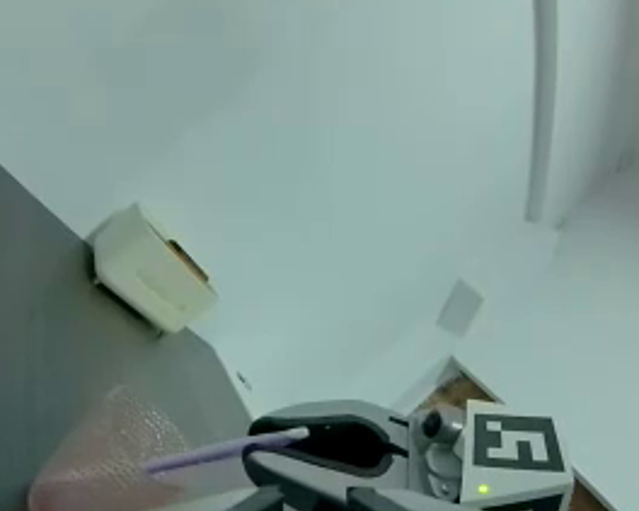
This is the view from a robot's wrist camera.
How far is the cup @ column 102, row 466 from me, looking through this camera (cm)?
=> 18.7 centimetres
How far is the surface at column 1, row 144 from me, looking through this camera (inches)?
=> 17.9 inches
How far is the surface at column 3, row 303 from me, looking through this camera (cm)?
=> 28.9 centimetres
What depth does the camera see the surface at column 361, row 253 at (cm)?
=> 106.9 centimetres
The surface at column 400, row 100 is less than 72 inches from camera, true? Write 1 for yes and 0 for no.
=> 1
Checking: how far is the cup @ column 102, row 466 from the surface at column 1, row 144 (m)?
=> 0.546 metres
